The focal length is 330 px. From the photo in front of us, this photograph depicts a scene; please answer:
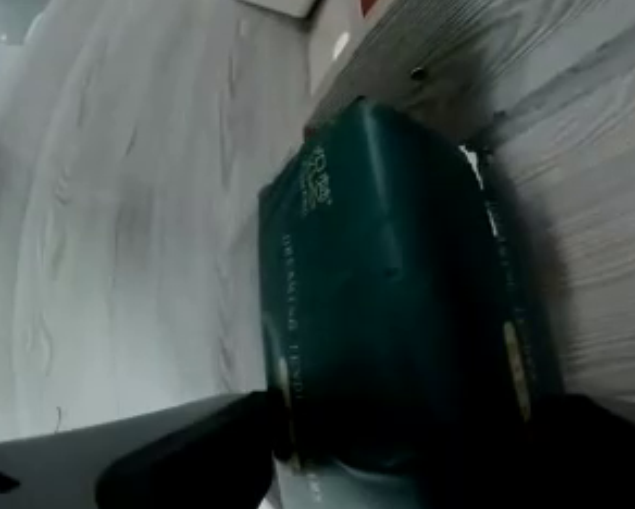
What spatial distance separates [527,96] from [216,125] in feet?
1.379

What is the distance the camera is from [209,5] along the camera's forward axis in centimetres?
49.1

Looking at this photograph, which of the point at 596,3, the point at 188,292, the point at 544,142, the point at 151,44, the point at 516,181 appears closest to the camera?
the point at 596,3

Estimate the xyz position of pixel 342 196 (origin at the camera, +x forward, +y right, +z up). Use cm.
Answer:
(10.5, 0.8, 1.8)

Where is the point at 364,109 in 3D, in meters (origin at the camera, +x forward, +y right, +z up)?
(0.102, 0.014, 0.048)

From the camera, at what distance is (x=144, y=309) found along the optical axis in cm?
36.3

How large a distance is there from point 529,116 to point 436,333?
161mm

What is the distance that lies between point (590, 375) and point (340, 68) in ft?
0.696

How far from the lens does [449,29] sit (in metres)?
0.109

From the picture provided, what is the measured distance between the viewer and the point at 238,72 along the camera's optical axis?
0.492 meters

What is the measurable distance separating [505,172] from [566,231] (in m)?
0.061

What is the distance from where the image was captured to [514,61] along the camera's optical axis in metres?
0.121

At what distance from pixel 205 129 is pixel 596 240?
1.554 ft

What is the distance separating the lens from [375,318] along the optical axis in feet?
0.313

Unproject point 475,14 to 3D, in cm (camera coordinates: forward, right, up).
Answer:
(10.0, 5.6, 9.7)

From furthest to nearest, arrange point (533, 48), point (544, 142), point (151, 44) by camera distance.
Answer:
point (151, 44) → point (544, 142) → point (533, 48)

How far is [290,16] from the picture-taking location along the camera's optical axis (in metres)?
0.571

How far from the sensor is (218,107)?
1.535 feet

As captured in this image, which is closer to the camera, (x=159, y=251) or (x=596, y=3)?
(x=596, y=3)

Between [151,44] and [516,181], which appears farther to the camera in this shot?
[151,44]

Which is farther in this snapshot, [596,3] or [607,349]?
[607,349]

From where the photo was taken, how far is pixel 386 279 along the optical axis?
9.4cm

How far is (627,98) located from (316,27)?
581 mm
